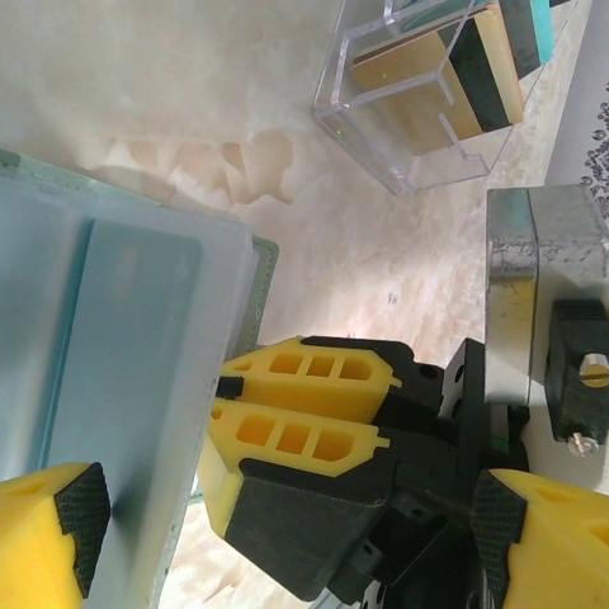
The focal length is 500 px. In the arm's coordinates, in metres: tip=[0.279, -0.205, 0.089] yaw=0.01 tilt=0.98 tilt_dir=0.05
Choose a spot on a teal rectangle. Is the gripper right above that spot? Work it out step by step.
Teal rectangle: pixel (137, 344)
Going straight down, the gripper lands at: (77, 382)
Gap right in the image ≈ -0.003 m
Gap up in the image ≈ 0.022 m
Image right, in the arm's axes = (cos(yaw), sin(yaw)) = (cos(0.01), sin(0.01)) = (1.000, 0.010)
Image up, in the arm's axes = (-sin(yaw), cos(yaw)) = (-0.010, 1.000)
Move = gap right × image right + gap up × image up = -0.003 × (1.000, 0.010) + 0.022 × (-0.010, 1.000) = (-0.003, 0.022) m
Goal = tip + move = (0.279, -0.205) + (-0.003, 0.022) = (0.276, -0.183) m
Length of the move = √((-0.003)² + 0.022²) = 0.022 m
Lined up (within 0.02 m)? 0.022 ≥ 0.02, so no
